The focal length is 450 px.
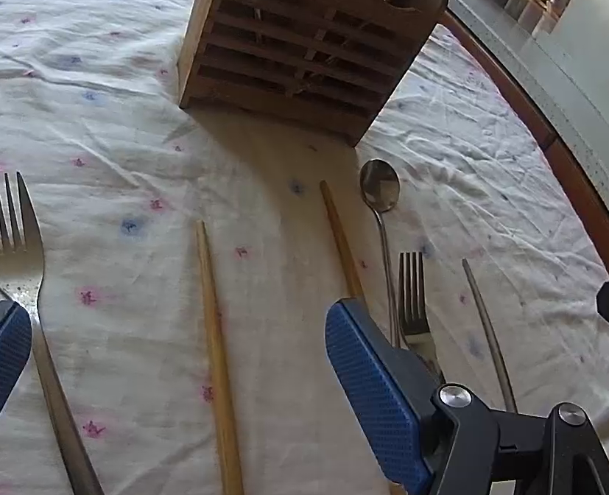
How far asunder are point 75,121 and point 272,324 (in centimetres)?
15.7

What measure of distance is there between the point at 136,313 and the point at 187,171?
95 mm

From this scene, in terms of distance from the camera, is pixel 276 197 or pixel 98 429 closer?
pixel 98 429

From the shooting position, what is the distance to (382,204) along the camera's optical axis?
30.7cm

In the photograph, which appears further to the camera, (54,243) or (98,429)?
(54,243)

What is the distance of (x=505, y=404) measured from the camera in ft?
0.86

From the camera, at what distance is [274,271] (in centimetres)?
23.6

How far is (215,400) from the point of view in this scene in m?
0.18

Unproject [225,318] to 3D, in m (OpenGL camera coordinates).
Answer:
(-0.035, -0.033, -0.206)

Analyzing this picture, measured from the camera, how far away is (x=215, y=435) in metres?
0.17

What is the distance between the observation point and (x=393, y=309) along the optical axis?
262mm

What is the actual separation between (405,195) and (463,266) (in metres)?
0.07

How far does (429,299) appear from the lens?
0.927 feet

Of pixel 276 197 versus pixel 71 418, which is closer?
pixel 71 418

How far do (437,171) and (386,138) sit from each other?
2.10 inches

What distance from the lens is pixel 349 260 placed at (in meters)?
0.26

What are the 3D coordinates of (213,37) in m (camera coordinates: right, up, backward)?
(-0.050, 0.123, -0.244)

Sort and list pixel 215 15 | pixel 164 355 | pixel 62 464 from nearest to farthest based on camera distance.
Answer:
pixel 62 464 → pixel 164 355 → pixel 215 15

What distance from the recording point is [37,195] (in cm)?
18.9

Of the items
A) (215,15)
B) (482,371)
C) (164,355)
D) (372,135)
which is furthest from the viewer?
(372,135)

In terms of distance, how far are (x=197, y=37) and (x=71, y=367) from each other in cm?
20.3

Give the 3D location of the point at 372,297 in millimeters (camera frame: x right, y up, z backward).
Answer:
(40, -29, -259)

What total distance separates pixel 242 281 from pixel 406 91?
324 millimetres
